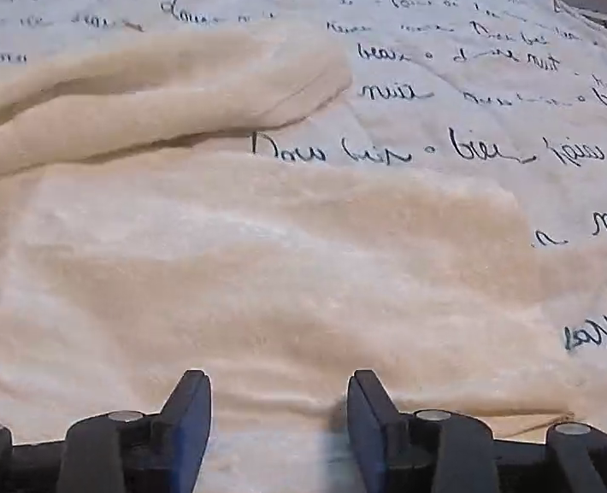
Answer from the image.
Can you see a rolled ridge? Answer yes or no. yes
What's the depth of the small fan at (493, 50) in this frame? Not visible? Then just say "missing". missing
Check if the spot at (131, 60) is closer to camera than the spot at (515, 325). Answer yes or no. no
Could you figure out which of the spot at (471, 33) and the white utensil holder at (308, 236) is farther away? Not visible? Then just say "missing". missing
